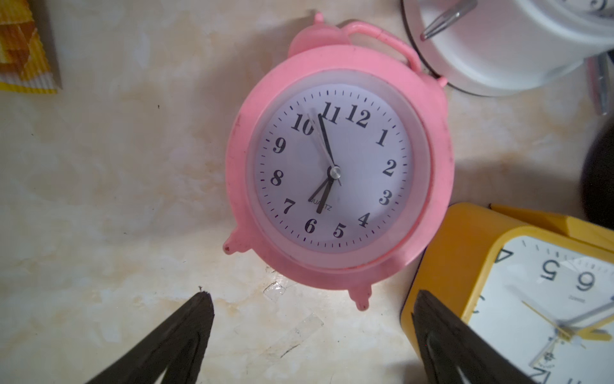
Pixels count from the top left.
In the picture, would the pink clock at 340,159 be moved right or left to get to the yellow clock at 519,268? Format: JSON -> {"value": "right"}
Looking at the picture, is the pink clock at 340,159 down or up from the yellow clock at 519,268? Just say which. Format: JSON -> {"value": "up"}
